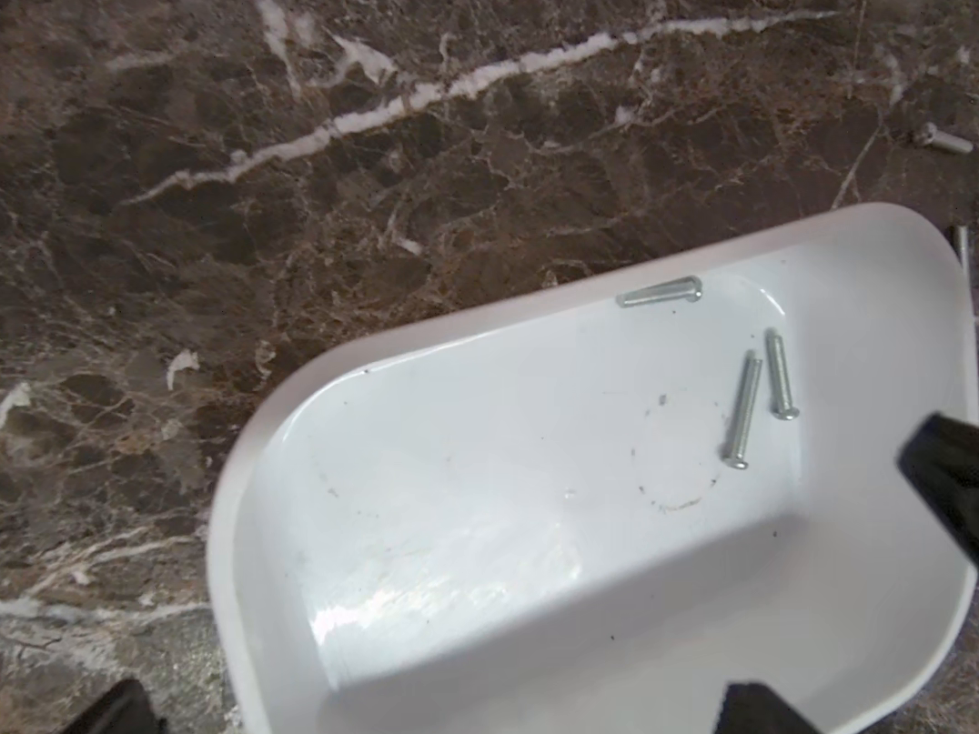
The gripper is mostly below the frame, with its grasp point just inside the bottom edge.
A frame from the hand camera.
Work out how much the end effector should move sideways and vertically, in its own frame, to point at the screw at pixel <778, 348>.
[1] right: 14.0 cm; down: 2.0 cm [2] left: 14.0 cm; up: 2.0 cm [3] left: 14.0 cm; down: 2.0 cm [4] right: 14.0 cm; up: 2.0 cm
[1] right: 14.0 cm; down: 2.0 cm
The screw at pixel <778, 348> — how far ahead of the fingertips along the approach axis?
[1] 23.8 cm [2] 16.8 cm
[2] 16.8 cm
